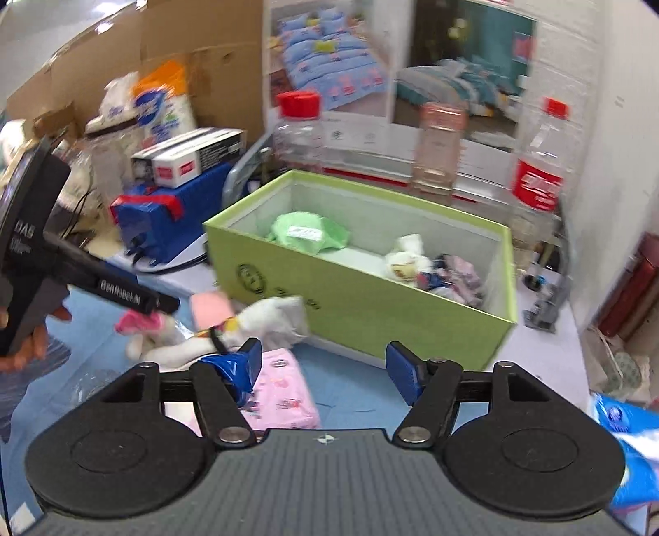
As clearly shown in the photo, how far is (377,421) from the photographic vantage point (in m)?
0.233

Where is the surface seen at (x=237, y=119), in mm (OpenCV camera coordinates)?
(-164, -275, 500)

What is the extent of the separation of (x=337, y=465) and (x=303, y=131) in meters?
0.373

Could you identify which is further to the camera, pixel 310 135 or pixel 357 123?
pixel 357 123

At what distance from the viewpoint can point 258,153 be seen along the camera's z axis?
0.377 metres

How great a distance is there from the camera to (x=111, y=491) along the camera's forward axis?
0.105 ft

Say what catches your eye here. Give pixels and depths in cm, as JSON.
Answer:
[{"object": "light green box", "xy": [349, 296], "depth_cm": 24.2}, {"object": "red-capped jar", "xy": [299, 128], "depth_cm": 35.5}, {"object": "white plush toy", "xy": [263, 322], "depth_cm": 23.6}, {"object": "patterned cloth", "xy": [457, 276], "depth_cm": 28.5}, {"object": "pink bottle", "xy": [438, 148], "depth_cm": 31.4}, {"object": "pink printed pouch", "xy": [284, 391], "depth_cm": 18.9}]

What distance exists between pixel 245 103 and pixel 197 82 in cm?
12.0

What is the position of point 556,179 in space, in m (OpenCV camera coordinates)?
(0.251, -0.099, 0.256)

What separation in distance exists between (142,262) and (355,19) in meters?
0.452

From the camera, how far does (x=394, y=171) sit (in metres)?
0.400

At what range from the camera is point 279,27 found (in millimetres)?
360

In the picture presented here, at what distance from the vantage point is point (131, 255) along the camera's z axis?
372mm

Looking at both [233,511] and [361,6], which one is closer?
[233,511]

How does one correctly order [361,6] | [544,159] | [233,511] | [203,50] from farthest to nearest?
[203,50] → [361,6] → [544,159] → [233,511]

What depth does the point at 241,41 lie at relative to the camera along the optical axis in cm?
40.1

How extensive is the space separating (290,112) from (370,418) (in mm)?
342

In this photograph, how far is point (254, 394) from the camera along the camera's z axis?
0.183 m
